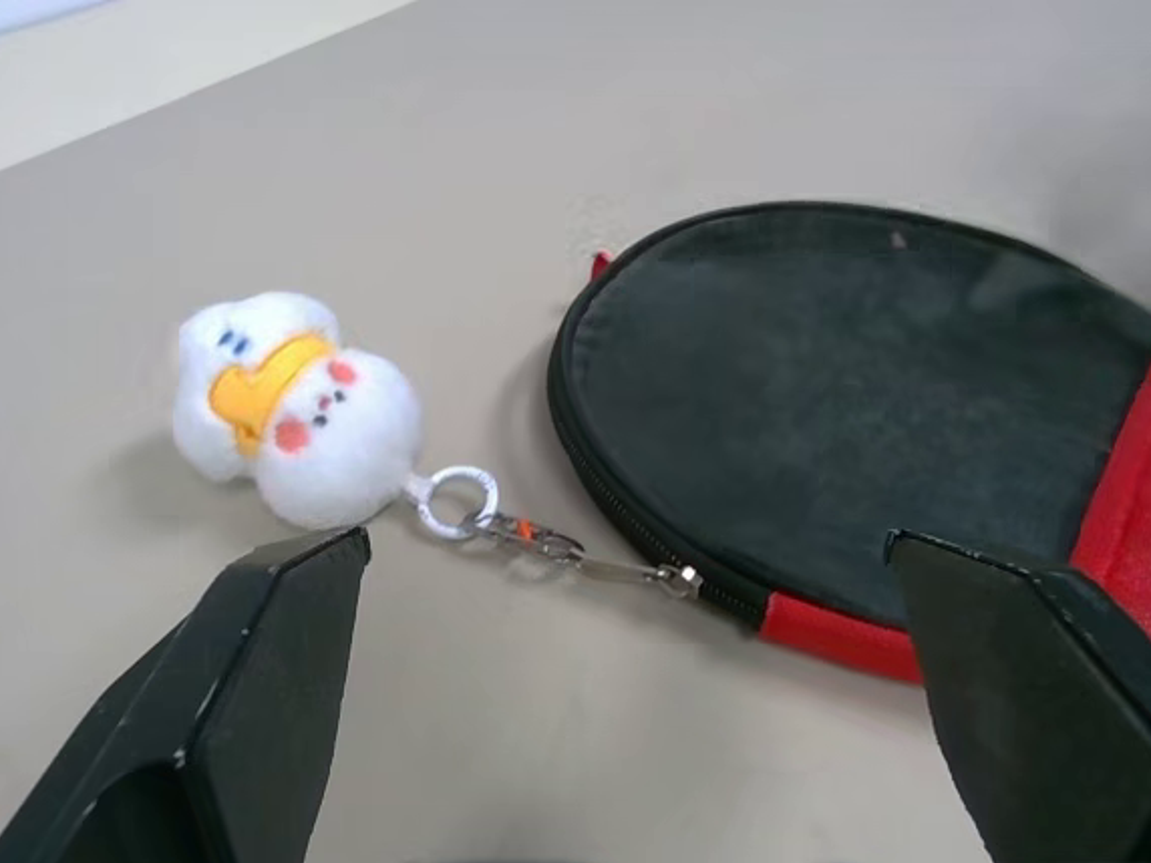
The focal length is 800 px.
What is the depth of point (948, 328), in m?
0.248
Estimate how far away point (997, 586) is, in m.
0.080
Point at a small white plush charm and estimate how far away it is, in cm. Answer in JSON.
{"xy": [312, 417], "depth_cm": 19.0}
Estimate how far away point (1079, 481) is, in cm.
20.6
